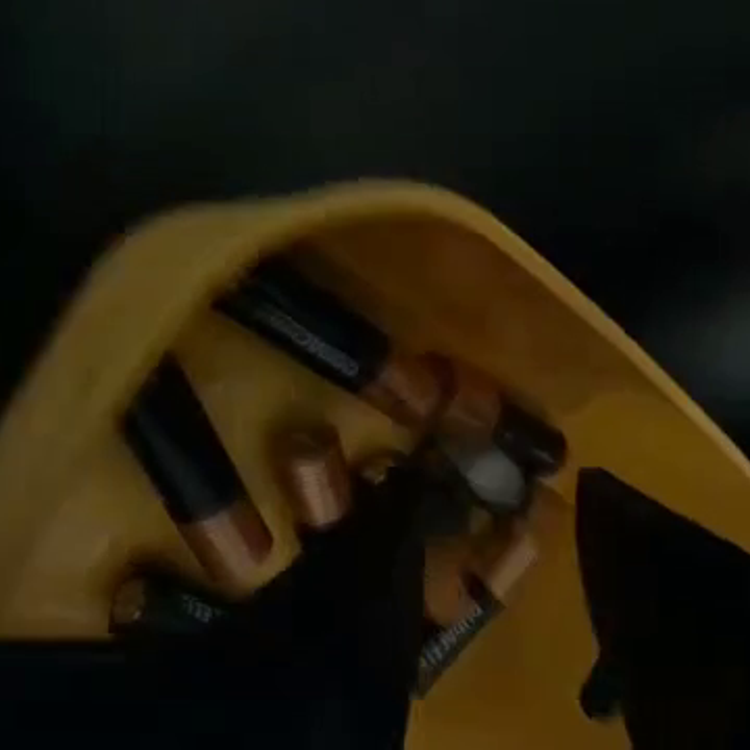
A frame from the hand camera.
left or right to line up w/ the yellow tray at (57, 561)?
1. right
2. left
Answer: 2
